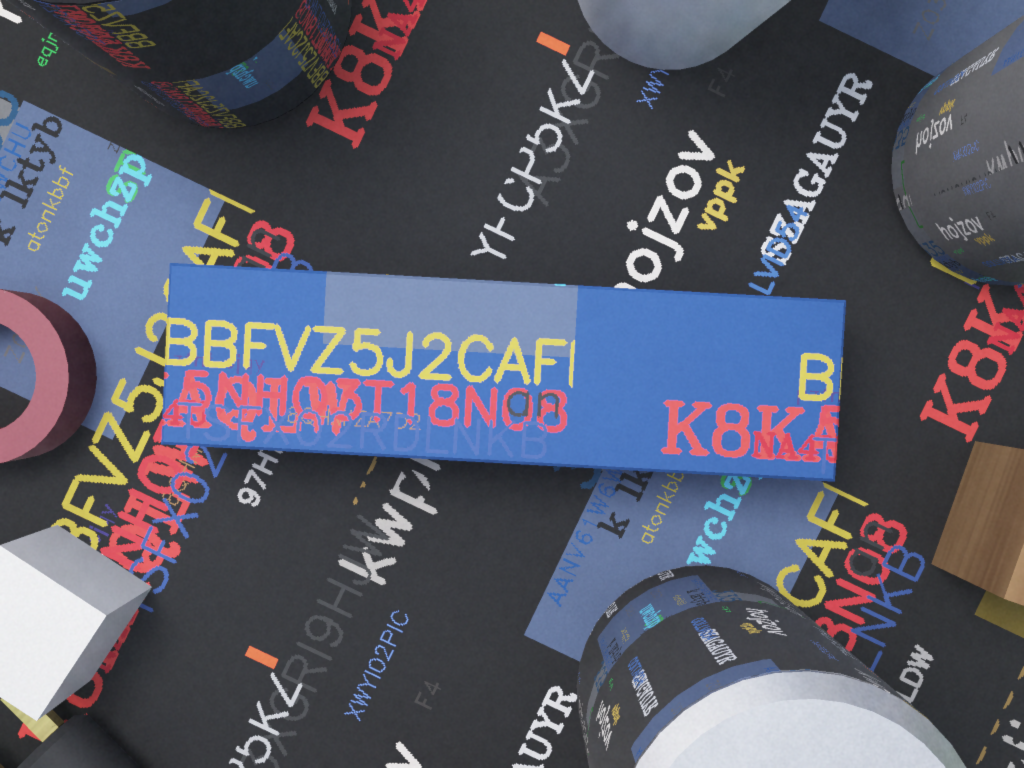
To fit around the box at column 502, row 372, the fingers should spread 2 inches.
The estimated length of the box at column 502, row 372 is 7 inches.
